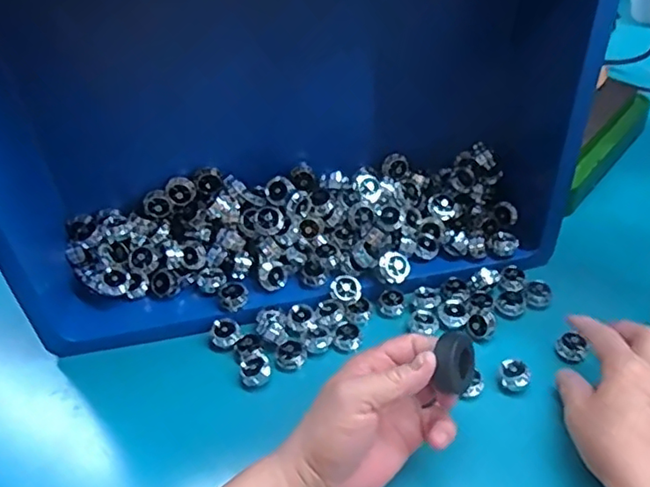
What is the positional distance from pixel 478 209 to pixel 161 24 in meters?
0.322

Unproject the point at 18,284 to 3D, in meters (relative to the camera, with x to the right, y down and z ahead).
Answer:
(-0.244, 0.033, 0.481)

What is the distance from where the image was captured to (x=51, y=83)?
1.561 feet

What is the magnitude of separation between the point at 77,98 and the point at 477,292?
375 mm

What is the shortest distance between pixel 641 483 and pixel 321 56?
411 mm

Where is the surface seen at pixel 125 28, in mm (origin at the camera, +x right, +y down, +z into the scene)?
(-155, -167, 470)

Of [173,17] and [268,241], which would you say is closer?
[173,17]

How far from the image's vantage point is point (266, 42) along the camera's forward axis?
1.704 feet

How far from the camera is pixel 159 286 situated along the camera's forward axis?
51.0cm

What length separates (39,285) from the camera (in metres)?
0.493

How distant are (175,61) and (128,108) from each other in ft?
0.203

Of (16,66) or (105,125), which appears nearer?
(16,66)

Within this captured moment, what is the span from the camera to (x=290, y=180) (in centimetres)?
53.6

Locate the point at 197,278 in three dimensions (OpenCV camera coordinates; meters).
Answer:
(-0.111, 0.031, 0.522)

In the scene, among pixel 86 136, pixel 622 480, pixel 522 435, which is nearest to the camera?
pixel 622 480

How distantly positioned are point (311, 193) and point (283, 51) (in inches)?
5.06

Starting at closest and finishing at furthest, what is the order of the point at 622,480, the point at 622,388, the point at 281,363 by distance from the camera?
the point at 622,480 < the point at 622,388 < the point at 281,363

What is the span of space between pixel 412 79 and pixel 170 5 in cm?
21.9

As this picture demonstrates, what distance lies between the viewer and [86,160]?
1.801ft

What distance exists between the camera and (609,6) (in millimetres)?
407

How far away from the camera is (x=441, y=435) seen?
1.204 feet

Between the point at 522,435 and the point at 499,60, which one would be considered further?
the point at 499,60

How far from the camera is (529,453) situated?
1.408 feet
